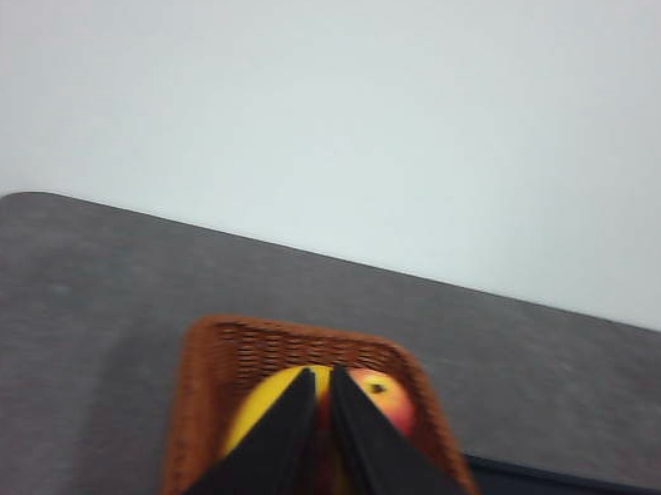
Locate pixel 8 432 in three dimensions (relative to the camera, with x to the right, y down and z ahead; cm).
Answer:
(-21.8, 12.6, 38.4)

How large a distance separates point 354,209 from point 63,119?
1.233ft

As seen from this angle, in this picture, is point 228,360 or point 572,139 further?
point 572,139

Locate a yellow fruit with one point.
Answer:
[265, 404]

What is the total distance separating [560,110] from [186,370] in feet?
1.84

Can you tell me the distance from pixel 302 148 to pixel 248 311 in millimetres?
229

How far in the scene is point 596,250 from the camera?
81.1cm

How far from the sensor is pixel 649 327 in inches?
34.67

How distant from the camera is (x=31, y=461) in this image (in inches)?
14.54

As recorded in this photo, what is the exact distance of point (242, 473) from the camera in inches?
3.19

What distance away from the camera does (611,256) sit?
0.82m

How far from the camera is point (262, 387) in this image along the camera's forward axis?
419 mm

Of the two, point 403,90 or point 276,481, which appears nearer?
point 276,481

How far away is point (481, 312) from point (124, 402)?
0.49 m

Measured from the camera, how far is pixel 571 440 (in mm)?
562

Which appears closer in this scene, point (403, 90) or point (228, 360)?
point (228, 360)

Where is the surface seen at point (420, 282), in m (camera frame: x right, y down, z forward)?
(0.127, 0.050, 0.802)

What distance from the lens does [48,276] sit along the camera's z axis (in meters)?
0.56
